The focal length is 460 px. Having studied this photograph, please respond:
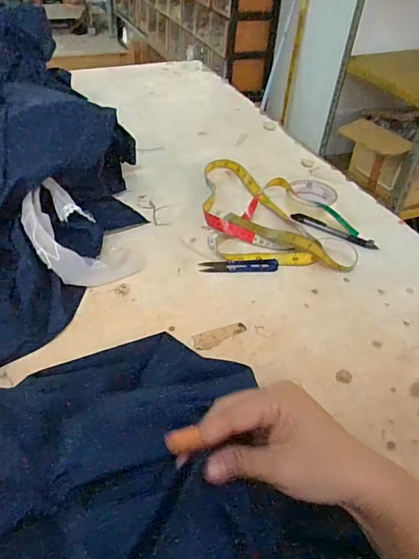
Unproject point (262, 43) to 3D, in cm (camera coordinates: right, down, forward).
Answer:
(24.5, -109.4, 212.0)

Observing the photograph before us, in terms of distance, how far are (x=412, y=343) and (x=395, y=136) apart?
1.346 metres

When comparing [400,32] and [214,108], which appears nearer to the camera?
[214,108]

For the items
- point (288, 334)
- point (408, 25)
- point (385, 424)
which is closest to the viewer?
point (385, 424)

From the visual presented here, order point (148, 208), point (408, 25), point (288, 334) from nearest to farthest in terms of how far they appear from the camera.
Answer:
point (288, 334)
point (148, 208)
point (408, 25)

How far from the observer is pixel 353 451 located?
0.924 ft

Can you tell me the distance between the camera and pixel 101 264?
0.604 meters

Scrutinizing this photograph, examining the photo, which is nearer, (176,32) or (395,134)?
(395,134)

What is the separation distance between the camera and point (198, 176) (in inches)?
30.76

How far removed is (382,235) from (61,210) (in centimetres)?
46.8

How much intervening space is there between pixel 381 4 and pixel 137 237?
4.759 ft

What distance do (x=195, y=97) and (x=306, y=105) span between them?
3.791 feet

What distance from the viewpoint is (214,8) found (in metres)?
2.140

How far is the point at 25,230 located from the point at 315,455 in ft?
1.496

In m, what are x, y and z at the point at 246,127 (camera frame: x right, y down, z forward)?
(0.076, -0.315, 0.948)

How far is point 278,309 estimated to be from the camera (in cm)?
56.1

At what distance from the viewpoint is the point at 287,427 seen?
10.86 inches

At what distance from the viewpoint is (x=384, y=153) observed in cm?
170.7

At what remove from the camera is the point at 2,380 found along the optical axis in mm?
470

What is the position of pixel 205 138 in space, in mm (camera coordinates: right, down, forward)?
(-8, -280, 908)

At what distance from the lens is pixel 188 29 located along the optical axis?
2466 mm

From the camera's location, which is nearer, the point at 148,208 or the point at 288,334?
the point at 288,334
